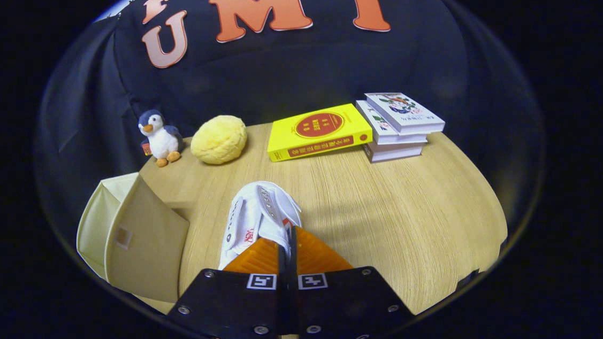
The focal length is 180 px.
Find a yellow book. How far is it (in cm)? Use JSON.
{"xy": [318, 132], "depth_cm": 44.3}
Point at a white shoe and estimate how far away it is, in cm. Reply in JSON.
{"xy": [259, 213], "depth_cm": 14.7}
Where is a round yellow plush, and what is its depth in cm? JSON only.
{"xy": [219, 139], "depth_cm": 43.1}
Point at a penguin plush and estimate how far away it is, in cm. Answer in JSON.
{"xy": [159, 138], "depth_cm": 49.7}
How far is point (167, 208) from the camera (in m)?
0.268
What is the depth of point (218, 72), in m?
0.583
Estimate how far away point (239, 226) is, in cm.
14.4
